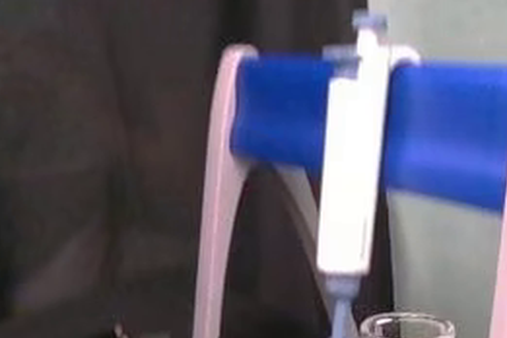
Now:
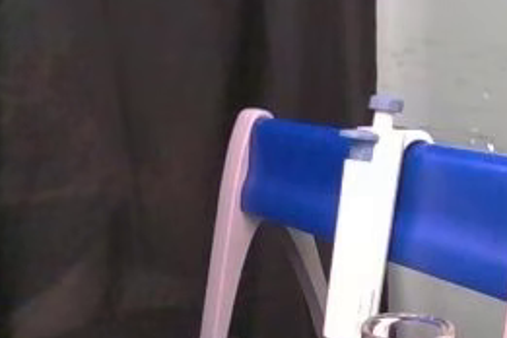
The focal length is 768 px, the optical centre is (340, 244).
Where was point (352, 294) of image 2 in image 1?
[345, 221]
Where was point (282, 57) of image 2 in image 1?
[271, 8]
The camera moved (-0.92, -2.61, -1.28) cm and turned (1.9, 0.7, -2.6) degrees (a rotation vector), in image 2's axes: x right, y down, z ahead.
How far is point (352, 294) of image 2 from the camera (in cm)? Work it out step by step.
Same point in image 1: (345, 221)
Lens distortion: small
Without the rotation = (345, 221) rotated by (-1.9, -0.7, 2.6) degrees = (336, 247)
Shift in y = 247 − 294 = -47 px
Pixels from centre = 247 − 244 = 3 px
Depth = (focal length × move down − pixels from centre × move ahead) ÷ shift = (768 × (-2.61) − 3 × (-1.28)) ÷ (-47) = (-2004.48 − (-3.84)) ÷ (-47) = -2000.64 ÷ (-47) = 42.6 cm
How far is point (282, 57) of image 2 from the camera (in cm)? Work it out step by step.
Same point in image 1: (271, 8)
Lens distortion: small
Without the rotation = (271, 8) rotated by (-1.9, -0.7, 2.6) degrees = (272, 32)
Shift in y = 32 − 57 = -25 px
Pixels from centre = 32 − 244 = -212 px
Depth = (focal length × move down − pixels from centre × move ahead) ÷ shift = (768 × (-2.61) − (-212) × (-1.28)) ÷ (-25) = (-2004.48 − 271.36) ÷ (-25) = -2275.84 ÷ (-25) = 91.0 cm
